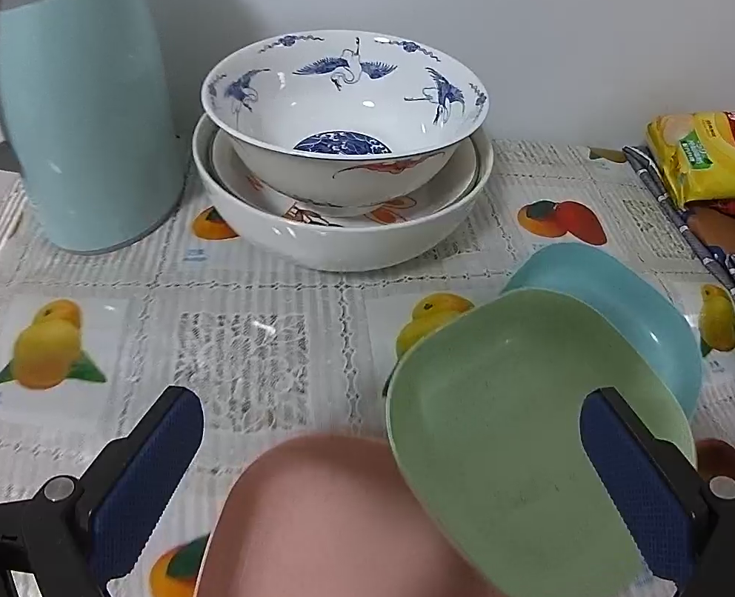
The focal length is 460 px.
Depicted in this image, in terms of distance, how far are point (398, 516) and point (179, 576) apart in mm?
109

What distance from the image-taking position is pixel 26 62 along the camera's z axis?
0.170m

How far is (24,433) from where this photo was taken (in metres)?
0.197

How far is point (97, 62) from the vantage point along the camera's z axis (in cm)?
19.7

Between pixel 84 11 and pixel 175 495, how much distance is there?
0.833 feet

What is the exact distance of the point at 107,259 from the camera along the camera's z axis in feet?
0.915

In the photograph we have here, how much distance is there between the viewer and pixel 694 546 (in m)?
0.055

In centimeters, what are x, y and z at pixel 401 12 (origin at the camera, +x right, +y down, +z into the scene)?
(2.5, -23.1, 31.8)

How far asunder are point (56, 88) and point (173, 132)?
10.6 cm

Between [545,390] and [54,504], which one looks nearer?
[54,504]

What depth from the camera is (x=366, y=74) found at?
1.061 ft

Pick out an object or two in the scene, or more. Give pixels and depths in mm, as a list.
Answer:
- pink plate [325, 584]: 176 mm
- larger white bowl [341, 236]: 223 mm
- pale blue jug [81, 80]: 196 mm
- crane-patterned bowl [344, 102]: 331 mm

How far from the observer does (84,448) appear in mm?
200

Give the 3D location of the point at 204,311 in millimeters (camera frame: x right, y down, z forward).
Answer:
(-98, 9, 262)

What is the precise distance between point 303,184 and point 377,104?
13.8 cm

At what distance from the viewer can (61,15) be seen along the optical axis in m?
0.163

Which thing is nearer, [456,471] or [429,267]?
[456,471]

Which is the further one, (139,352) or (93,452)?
(139,352)
